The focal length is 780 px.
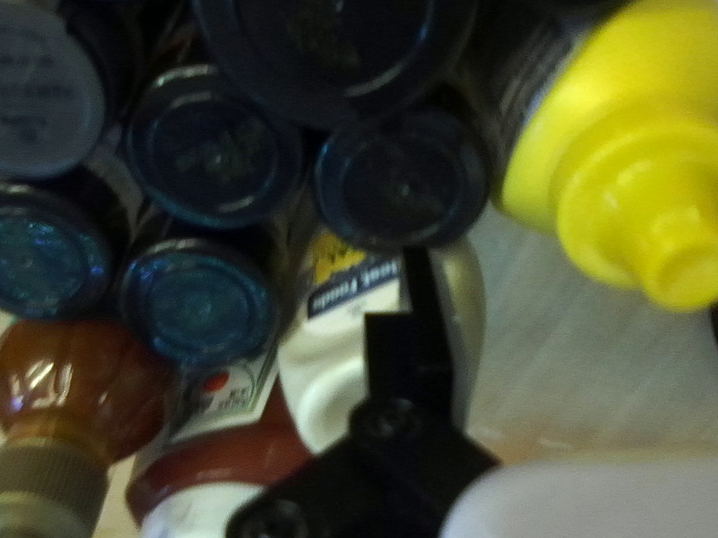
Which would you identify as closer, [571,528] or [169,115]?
[571,528]

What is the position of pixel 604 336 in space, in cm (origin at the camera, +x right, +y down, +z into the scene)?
(11.3, 3.1, 36.3)

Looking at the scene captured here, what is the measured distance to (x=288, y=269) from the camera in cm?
22.9

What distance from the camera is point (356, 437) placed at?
0.11 m

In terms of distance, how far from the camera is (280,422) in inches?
9.62

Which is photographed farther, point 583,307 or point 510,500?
point 583,307

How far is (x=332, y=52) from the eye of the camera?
0.15m

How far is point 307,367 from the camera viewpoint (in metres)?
0.20

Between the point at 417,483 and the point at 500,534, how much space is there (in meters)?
0.02

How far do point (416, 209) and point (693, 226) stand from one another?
68 millimetres

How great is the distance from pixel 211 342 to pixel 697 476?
0.15m

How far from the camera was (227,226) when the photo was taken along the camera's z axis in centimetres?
19.8

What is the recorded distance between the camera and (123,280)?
20.9 cm

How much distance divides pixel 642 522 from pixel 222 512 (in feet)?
0.52

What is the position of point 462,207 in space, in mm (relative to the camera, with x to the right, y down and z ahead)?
(26, -15, 194)

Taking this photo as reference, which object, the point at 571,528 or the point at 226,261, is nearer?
the point at 571,528

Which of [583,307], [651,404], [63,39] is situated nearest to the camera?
[63,39]

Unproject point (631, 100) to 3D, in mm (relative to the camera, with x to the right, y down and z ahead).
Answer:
(55, -34, 160)

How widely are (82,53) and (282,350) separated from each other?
3.85 inches

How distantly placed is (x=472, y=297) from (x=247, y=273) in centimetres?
6.4

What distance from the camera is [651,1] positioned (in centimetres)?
17.5

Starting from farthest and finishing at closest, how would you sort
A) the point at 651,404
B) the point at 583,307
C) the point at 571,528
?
the point at 651,404, the point at 583,307, the point at 571,528

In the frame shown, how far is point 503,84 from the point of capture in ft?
0.61
